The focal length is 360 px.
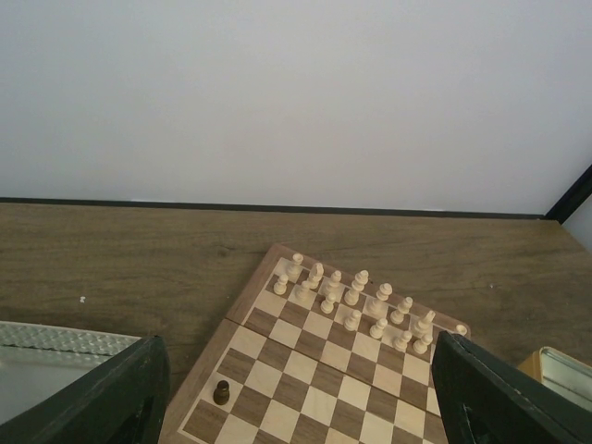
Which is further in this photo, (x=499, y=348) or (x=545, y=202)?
(x=545, y=202)

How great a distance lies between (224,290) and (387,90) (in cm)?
37.1

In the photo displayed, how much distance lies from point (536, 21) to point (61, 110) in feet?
2.168

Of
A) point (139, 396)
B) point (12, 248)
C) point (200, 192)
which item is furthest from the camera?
point (200, 192)

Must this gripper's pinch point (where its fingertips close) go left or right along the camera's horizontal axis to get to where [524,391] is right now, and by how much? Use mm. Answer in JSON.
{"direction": "right", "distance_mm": 38}

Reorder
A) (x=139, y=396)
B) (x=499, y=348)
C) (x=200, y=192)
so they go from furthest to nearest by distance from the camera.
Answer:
(x=200, y=192) > (x=499, y=348) > (x=139, y=396)

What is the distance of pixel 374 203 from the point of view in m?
0.697

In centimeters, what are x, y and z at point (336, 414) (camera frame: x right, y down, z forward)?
(3.6, 18.8, 35.6)

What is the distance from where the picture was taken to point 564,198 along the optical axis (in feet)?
2.657

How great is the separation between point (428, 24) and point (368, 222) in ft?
1.025

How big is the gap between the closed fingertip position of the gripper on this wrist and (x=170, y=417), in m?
0.290

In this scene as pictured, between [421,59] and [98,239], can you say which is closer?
[98,239]

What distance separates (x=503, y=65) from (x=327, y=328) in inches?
18.78

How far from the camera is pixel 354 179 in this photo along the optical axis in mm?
646

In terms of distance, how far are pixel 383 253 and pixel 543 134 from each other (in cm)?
39.3

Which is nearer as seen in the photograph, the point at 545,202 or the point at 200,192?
the point at 200,192

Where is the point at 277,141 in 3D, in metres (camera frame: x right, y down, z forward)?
(-0.033, -0.129, 0.557)

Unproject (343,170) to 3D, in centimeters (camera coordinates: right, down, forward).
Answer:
(7.6, -9.4, 62.5)

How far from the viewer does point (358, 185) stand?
2.156ft

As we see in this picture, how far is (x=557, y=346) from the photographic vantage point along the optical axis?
521 millimetres

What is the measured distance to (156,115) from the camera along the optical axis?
19.22 inches

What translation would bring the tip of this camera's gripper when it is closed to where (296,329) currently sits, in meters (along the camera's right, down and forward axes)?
(-0.004, 0.086, 0.322)

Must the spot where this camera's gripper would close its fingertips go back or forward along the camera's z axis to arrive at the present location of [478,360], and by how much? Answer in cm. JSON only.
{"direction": "back", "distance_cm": 2.1}

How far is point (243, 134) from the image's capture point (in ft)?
1.763

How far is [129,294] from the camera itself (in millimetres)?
431

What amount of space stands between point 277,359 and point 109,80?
39.0 cm

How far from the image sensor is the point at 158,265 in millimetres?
473
